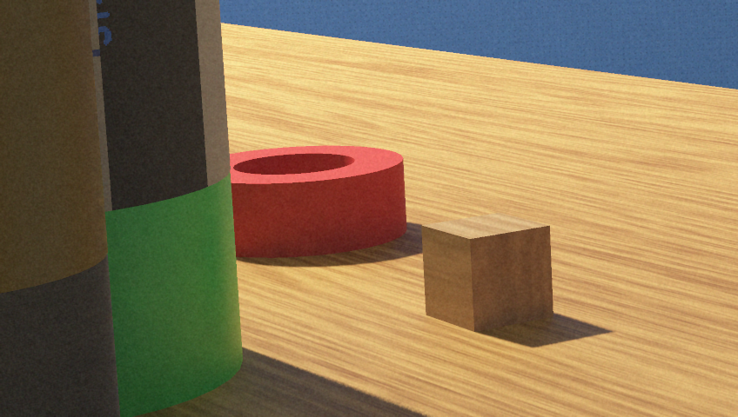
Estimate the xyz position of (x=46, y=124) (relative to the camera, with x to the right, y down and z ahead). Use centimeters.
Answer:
(-5.1, -1.3, 34.9)

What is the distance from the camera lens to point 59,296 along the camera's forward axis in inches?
13.92

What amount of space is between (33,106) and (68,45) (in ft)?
0.042

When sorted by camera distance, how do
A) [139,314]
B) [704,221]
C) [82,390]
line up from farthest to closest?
[704,221] > [139,314] > [82,390]

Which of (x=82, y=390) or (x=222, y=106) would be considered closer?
(x=82, y=390)

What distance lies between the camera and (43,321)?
35.2 centimetres

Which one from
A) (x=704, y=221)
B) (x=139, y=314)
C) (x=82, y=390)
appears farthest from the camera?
(x=704, y=221)

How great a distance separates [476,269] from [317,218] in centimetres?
9.4

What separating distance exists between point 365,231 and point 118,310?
0.154m

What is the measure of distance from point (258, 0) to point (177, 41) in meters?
2.776

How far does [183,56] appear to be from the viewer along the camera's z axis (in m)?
0.420

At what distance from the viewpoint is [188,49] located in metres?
0.422

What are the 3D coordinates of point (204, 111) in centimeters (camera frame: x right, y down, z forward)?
(-3.2, -1.9, 42.8)

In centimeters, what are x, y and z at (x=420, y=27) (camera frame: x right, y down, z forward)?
(7.4, -26.0, 317.6)

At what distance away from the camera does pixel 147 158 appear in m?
0.414

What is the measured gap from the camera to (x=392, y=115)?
0.788 metres

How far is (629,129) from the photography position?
0.728 metres

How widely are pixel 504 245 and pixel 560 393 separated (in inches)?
2.32

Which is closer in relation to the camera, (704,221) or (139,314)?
(139,314)

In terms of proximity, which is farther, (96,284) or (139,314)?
(139,314)

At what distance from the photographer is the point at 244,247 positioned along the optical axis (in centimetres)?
55.8

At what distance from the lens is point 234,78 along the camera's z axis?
3.003ft
